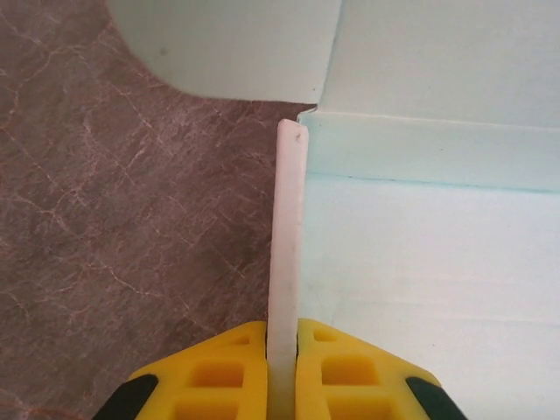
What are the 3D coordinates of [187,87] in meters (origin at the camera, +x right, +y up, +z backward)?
(-0.031, 0.043, -0.120)

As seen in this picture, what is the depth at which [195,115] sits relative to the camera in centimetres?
11.9

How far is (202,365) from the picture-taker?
7.0cm

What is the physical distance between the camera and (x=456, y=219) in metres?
0.12

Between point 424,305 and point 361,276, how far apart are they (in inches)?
0.91

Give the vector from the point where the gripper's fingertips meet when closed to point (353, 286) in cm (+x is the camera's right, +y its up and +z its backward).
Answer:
(2.4, 1.0, -1.9)

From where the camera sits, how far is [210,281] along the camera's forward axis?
0.11 meters

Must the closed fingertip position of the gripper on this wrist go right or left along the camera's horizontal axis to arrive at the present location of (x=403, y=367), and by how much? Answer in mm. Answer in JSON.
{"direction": "right", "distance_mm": 24}

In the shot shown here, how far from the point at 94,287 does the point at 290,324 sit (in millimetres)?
74

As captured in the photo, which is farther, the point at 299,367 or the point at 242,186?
the point at 242,186

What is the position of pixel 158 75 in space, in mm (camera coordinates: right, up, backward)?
(-41, 47, -120)

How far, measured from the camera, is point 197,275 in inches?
4.47

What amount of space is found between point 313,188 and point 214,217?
0.04 meters

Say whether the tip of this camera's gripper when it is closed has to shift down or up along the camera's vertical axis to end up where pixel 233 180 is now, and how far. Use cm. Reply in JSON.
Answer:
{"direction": "up", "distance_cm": 4.5}

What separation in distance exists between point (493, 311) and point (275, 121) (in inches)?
3.86

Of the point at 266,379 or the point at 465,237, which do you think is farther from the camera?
the point at 465,237

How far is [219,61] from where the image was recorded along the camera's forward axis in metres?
0.12

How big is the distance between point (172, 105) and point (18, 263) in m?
0.07

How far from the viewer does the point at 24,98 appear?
115mm

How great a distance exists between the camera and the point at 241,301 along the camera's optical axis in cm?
11.4

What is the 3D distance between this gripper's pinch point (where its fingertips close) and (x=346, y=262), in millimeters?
35

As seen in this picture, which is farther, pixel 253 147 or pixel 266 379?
pixel 253 147

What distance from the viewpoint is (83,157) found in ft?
0.38

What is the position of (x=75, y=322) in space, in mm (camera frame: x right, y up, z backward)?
(-64, -36, -109)

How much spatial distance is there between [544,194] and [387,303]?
0.07 metres
